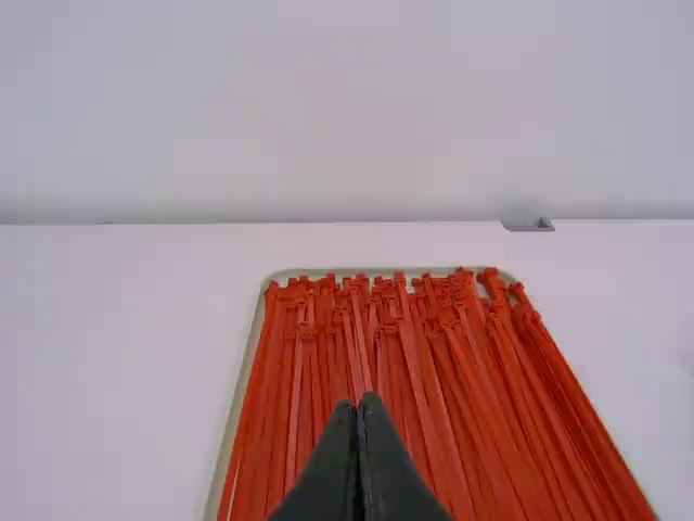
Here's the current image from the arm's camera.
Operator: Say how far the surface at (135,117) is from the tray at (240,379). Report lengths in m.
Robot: 0.362
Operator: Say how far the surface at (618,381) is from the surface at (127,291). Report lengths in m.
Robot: 0.461
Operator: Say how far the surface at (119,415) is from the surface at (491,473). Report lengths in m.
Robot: 0.261
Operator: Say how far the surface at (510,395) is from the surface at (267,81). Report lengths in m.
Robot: 0.422
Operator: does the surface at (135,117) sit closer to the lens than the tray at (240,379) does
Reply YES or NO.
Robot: NO
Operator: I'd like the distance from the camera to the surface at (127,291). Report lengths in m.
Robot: 0.430
